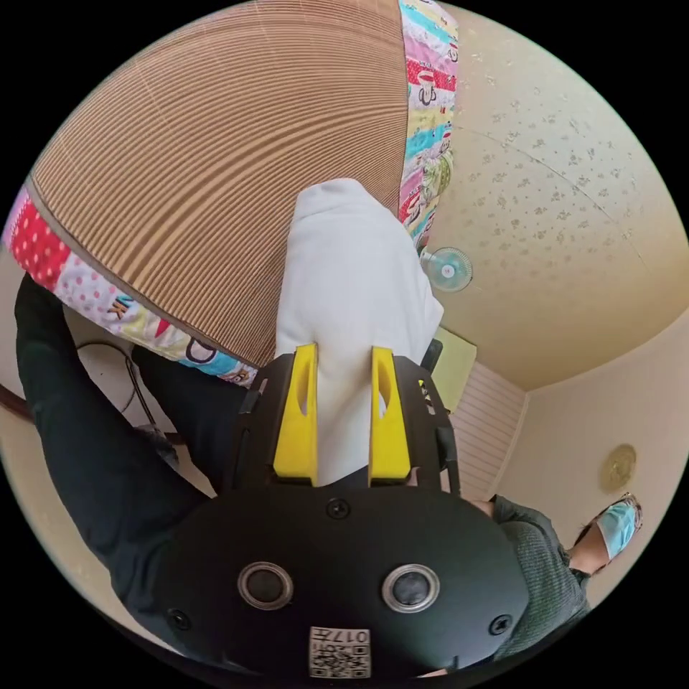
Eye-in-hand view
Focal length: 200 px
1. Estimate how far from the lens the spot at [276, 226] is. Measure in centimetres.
Approx. 27.7cm
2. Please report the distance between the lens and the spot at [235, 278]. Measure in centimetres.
Approx. 26.3cm
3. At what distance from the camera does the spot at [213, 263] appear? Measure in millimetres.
Approx. 218mm
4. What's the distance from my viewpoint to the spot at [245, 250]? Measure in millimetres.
Approx. 254mm
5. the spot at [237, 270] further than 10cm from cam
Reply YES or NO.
YES
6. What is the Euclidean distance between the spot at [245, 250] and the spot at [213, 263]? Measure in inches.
Approx. 2.2in
